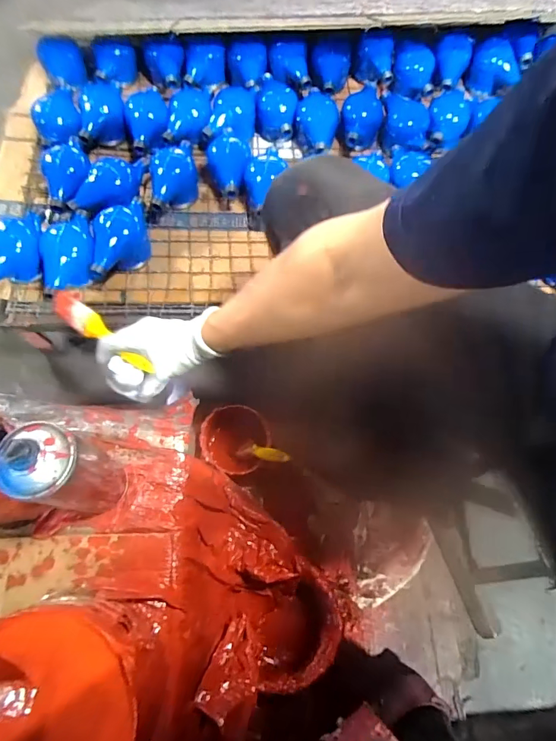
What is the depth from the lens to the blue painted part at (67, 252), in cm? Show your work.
Opposite edges: (75, 214), (75, 289)
Real size across the line of sight ≈ 12.2 cm
Apparent size = 289 - 214 = 75 px
Focal length ≈ 420 px
Distance from the camera = focal length · real size / apparent size = 420 · 12.2 / 75 = 68.3 cm
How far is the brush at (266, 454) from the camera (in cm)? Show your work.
Opposite edges: (238, 450), (290, 459)
Real size across the line of sight ≈ 7.9 cm
Apparent size = √((290 - 238)² + (459 - 450)²) = 53 px
Distance from the camera = focal length · real size / apparent size = 420 · 7.9 / 53 = 62.6 cm
